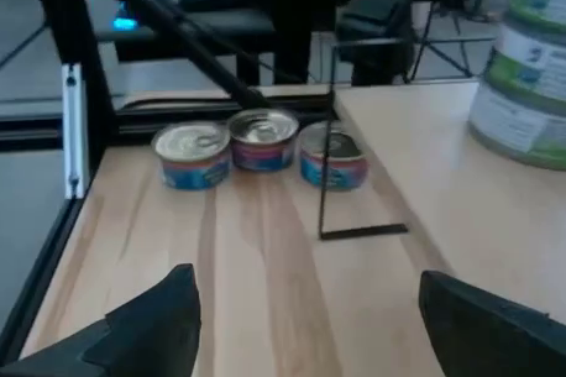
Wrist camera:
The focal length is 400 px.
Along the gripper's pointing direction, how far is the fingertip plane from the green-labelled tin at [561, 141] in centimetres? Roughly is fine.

11 centimetres

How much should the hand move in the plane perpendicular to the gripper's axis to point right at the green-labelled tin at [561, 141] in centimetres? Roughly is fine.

right by 14 centimetres, up by 2 centimetres

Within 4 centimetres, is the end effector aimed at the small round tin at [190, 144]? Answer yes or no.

no

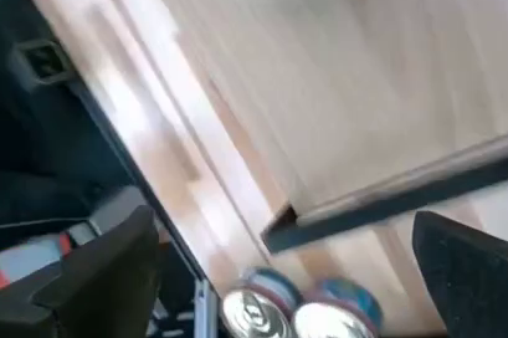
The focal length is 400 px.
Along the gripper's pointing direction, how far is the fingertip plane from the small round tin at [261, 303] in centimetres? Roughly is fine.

24 centimetres

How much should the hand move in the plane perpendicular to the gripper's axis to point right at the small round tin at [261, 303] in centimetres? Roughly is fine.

left by 0 centimetres, down by 23 centimetres

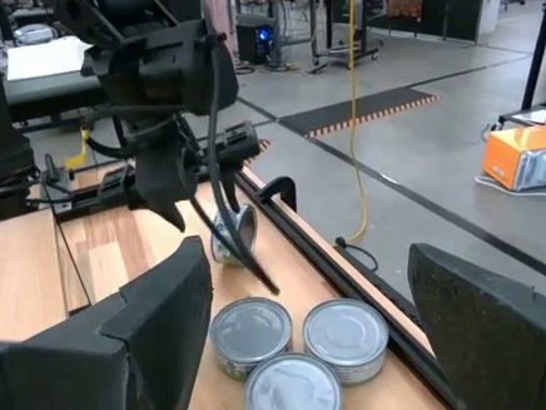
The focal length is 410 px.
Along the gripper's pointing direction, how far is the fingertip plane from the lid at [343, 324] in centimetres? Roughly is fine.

25 centimetres

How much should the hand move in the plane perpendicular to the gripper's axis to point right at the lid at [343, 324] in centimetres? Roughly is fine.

right by 6 centimetres, down by 22 centimetres

